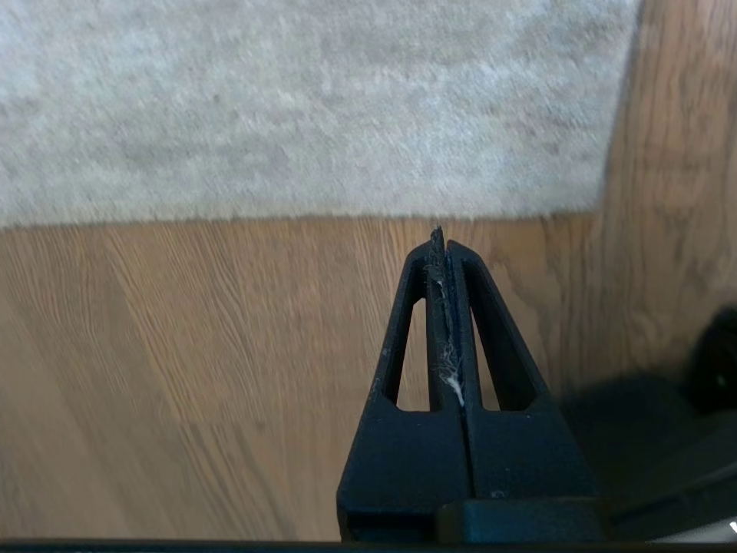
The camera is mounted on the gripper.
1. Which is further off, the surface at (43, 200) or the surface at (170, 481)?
the surface at (170, 481)
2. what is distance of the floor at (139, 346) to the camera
596 millimetres
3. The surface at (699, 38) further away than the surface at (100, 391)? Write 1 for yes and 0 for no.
0
